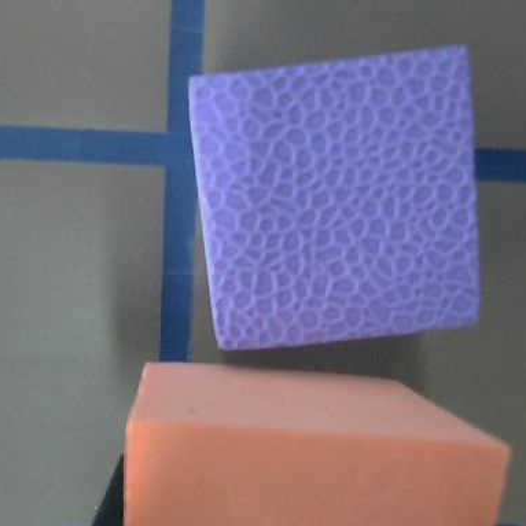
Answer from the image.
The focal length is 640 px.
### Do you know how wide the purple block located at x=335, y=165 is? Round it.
roughly 2 inches

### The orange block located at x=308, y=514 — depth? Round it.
roughly 4 inches

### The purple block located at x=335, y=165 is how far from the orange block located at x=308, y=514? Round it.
roughly 3 inches

